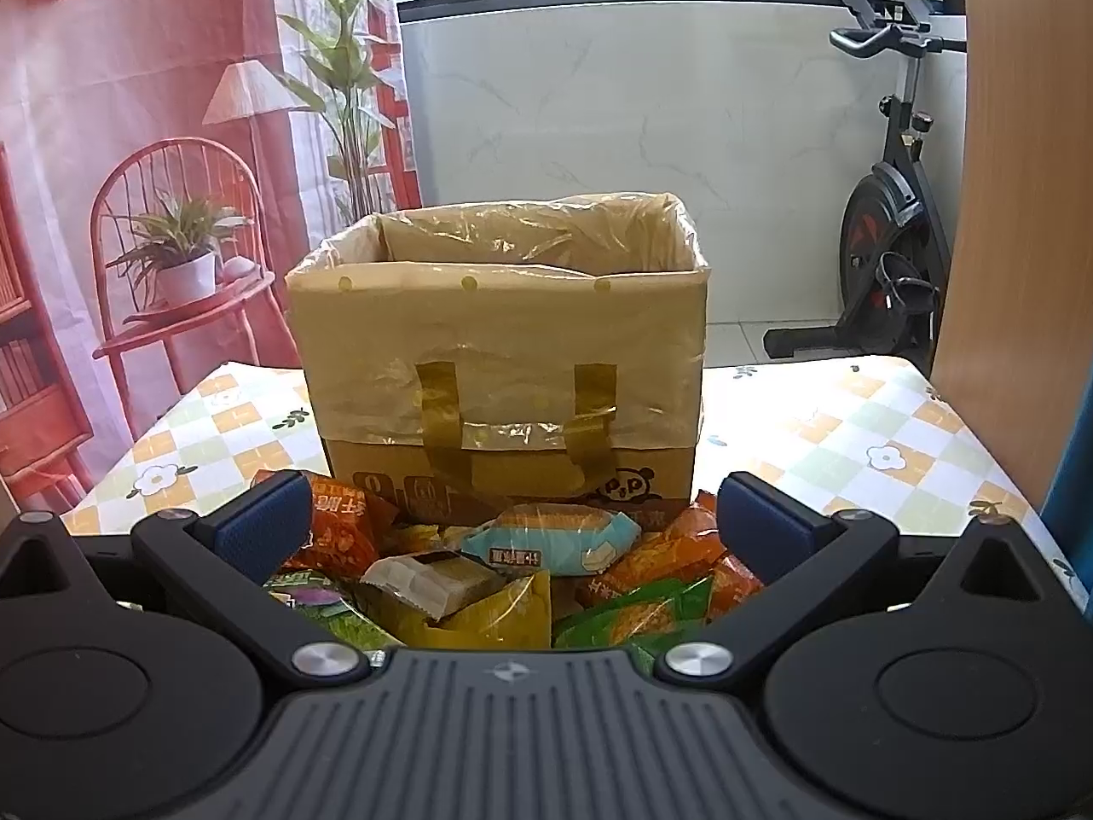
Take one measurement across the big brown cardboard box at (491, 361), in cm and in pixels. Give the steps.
Physical span ~ 28.6 cm
Edges: (303, 361), (702, 361)
Span in the image = 702 - 303 = 399 px
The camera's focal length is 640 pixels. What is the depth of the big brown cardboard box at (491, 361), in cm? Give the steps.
Depth = focal length * physical span / span in the image = 640 * 28.6 / 399 = 45.9 cm
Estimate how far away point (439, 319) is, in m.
0.424
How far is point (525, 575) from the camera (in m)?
0.372
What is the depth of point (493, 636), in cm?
32.4
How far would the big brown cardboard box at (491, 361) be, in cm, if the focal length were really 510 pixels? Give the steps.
Depth = focal length * physical span / span in the image = 510 * 28.6 / 399 = 36.6 cm
